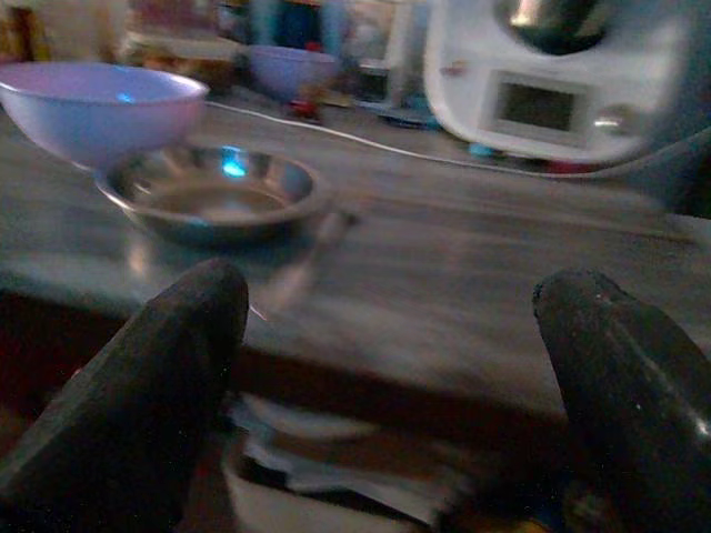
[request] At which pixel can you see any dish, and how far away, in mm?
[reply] 210,200, 305 millimetres
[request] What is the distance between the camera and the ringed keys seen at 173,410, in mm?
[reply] I can't see the ringed keys here.
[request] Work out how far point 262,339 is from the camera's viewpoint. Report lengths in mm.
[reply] Around 209 millimetres.
